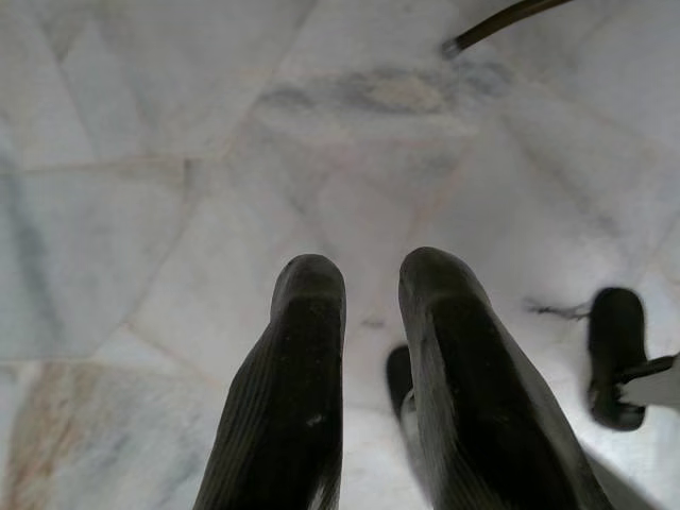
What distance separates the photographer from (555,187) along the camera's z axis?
0.64 metres

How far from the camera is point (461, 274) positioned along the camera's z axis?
8.4 cm

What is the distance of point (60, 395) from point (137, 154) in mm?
414

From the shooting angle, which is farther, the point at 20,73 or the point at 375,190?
the point at 20,73

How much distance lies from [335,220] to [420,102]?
22.5 cm

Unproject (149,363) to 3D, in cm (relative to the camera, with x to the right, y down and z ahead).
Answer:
(-30.4, 17.5, 68.1)

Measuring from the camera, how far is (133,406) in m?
0.68

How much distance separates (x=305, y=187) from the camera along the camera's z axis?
2.207 ft

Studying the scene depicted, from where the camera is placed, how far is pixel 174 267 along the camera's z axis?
68.7 centimetres

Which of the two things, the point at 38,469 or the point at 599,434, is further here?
the point at 38,469

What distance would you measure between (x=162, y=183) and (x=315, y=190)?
0.836 feet

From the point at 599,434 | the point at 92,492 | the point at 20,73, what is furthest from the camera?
the point at 20,73

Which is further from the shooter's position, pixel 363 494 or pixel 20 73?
pixel 20 73

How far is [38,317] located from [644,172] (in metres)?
0.97

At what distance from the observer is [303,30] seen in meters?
0.70

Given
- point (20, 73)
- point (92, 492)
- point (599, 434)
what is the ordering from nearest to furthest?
point (599, 434) < point (92, 492) < point (20, 73)

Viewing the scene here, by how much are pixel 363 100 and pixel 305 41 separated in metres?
0.14

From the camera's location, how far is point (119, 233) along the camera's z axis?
705mm

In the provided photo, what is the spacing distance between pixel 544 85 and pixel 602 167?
0.494 feet

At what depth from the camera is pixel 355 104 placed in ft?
2.21

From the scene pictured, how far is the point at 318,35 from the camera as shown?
2.267ft

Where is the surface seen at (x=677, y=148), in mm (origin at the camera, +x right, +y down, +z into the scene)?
(494, -154, 625)

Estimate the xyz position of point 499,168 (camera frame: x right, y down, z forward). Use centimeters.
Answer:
(23.9, -12.8, 64.4)
